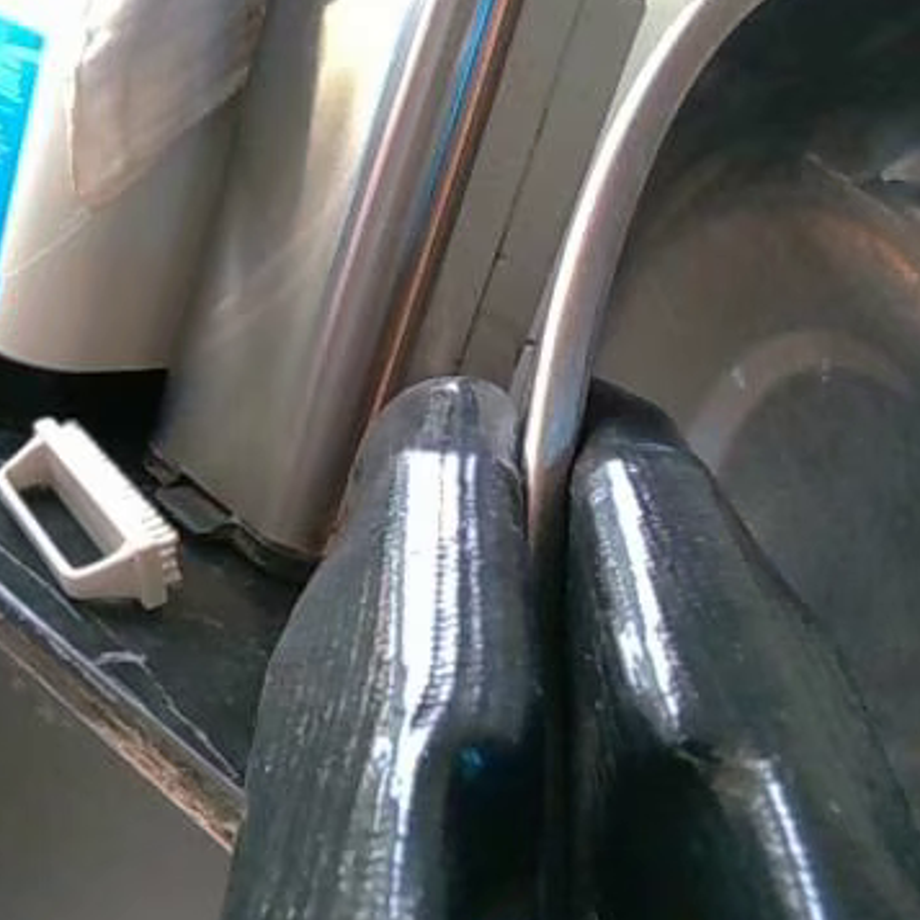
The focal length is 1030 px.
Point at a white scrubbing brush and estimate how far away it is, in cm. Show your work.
Pixel: (88, 519)
Edge pixels: (46, 560), (131, 485)
Apparent size = sqrt((131 - 46)^2 + (560 - 485)^2) = 113 px
True size ≈ 3.5 cm
Distance from the camera = focal length * true size / apparent size = 1030 * 3.5 / 113 = 31.9 cm
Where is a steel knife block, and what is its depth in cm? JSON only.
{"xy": [377, 228], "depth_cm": 34.4}
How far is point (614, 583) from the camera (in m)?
0.07
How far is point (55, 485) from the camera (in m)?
0.35
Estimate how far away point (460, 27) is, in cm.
33.1
